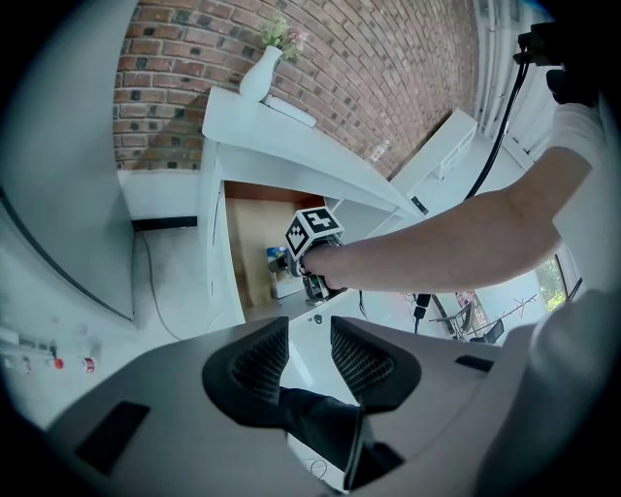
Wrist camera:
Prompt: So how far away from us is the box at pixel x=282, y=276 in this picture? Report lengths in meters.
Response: Looks like 0.378 m.

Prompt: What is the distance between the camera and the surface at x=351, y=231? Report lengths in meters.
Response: Estimated at 1.010 m.

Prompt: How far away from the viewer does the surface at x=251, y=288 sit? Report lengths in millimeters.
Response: Estimated at 339 mm.

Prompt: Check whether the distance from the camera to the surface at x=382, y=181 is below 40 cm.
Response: No.

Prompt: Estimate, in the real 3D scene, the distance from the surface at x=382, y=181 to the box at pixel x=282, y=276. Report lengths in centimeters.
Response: Best guess: 92.2 cm.

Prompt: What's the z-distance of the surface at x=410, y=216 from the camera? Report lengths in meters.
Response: It's about 0.911 m away.

